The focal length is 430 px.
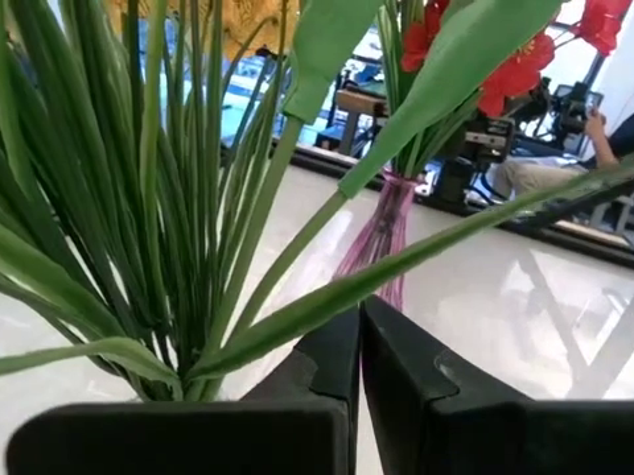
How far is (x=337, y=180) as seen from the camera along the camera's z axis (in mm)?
746

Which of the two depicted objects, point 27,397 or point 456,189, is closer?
point 27,397

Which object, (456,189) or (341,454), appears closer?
(341,454)

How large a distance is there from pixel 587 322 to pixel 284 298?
35.0 centimetres

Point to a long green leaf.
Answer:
(447, 244)

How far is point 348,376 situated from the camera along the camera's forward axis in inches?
2.56

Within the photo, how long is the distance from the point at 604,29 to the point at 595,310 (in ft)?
1.258

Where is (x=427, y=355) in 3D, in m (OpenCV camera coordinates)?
(0.018, 0.020, 0.071)

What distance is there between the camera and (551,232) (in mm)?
706

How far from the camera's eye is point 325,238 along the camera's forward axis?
522 mm

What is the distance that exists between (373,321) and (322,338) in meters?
0.013

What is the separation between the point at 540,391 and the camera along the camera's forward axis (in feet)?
1.152

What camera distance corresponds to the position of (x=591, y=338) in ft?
1.480

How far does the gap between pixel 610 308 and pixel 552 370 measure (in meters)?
0.217

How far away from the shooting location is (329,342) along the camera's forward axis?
0.077 m

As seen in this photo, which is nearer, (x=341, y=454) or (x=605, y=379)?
(x=341, y=454)

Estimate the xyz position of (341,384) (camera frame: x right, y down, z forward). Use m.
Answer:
(0.004, 0.021, 0.062)

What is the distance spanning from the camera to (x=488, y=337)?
1.336 ft
